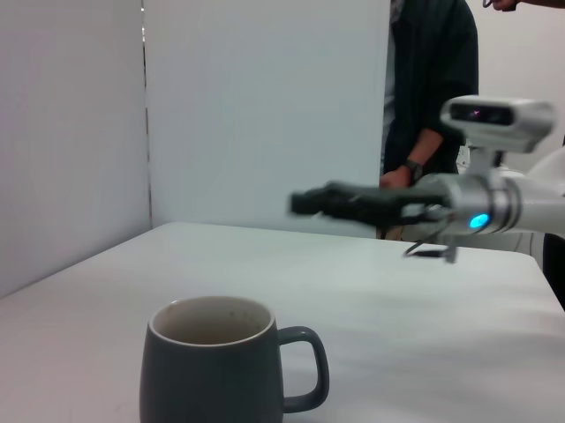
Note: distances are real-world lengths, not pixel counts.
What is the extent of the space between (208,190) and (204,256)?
20.1cm

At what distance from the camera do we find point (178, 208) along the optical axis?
97.7cm

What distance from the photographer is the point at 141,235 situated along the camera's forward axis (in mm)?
898

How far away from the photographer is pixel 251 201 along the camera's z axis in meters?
0.951

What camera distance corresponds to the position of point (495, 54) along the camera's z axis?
69.30 inches

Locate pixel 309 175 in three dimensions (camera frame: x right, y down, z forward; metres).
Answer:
(0.056, -0.066, 0.923)

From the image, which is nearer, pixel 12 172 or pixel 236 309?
pixel 236 309

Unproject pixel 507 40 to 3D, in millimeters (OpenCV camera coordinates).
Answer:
(740, -557, 1744)

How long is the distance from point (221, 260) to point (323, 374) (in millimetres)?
419

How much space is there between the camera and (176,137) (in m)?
0.947

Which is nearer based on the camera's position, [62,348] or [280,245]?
[62,348]

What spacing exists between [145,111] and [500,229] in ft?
2.124

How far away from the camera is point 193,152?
0.948 m

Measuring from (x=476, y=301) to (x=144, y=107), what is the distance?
614mm

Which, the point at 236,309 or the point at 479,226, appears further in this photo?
the point at 479,226

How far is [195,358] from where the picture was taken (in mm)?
305

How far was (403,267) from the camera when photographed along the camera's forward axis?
748 mm
